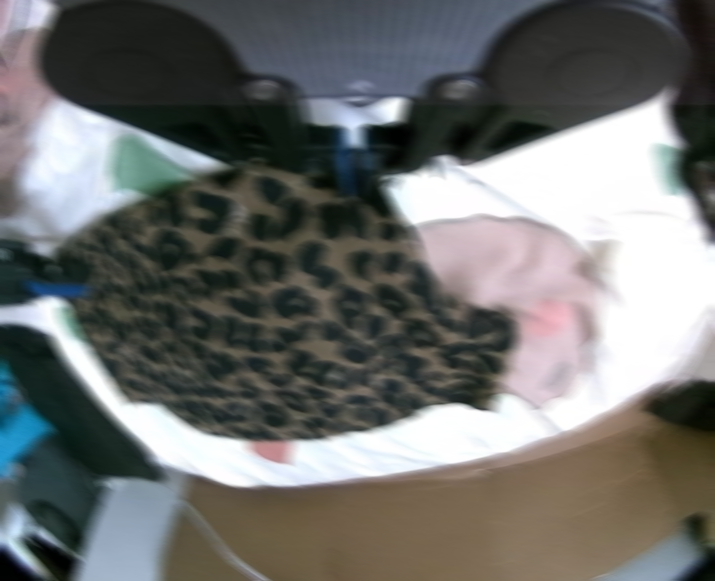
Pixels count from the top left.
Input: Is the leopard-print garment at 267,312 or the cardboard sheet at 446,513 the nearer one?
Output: Pretty sure it's the leopard-print garment.
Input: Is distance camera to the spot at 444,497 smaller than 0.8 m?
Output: Yes.
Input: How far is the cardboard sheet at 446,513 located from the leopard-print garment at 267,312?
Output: 0.381 m or so.
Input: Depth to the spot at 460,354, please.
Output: 0.217 m from the camera.
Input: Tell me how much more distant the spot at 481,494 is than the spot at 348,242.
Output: The spot at 481,494 is farther by 0.188 m.
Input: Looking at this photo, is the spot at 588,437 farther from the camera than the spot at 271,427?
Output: Yes.
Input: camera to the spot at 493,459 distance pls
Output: Depth: 0.353 m.
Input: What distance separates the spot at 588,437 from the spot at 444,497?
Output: Around 0.224 m.
